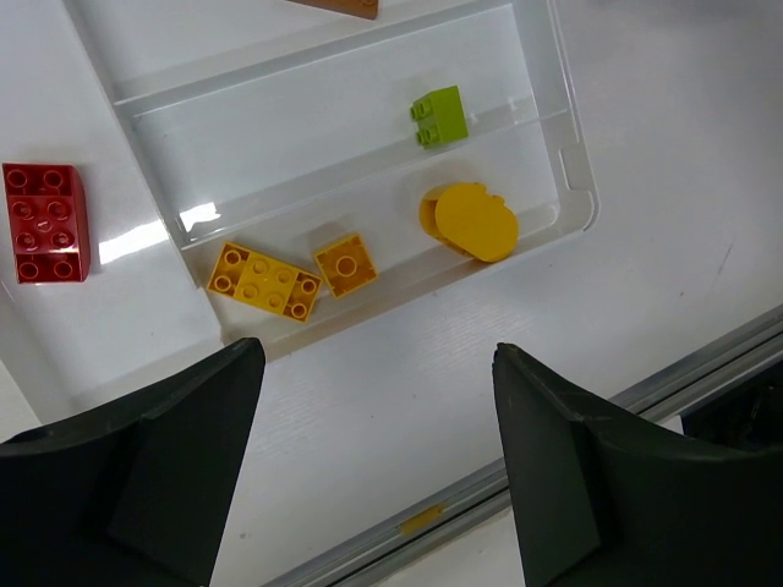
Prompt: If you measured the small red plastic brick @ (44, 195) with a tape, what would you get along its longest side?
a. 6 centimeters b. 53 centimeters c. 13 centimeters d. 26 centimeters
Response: a.

